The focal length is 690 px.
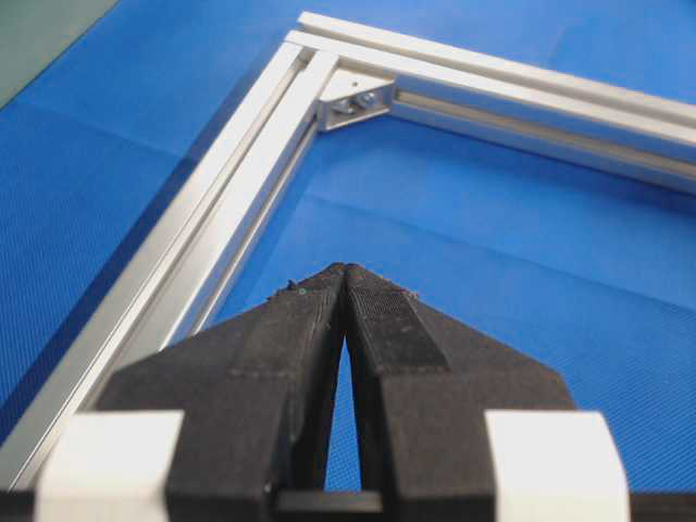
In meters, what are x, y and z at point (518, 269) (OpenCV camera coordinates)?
(0.077, 0.005, 0.293)

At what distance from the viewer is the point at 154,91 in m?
0.359

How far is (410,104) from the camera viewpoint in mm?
343

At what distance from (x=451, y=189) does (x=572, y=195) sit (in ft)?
0.188

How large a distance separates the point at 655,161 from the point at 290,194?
6.81 inches

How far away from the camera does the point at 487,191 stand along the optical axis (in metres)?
0.322

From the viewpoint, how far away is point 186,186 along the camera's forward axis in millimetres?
282

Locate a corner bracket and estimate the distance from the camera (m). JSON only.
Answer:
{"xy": [358, 100], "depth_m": 0.334}

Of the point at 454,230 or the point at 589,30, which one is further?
the point at 589,30

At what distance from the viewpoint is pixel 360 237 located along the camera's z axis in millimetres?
299

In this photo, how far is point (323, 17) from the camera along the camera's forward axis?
0.356m

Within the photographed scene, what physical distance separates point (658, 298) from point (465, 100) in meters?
0.126

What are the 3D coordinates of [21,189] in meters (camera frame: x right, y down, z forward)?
(-0.141, -0.030, 0.309)

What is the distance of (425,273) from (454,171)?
0.216 feet

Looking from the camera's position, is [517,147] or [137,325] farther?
[517,147]

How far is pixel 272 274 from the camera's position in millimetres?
284

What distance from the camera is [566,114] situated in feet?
1.057

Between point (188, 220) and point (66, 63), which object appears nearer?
point (188, 220)
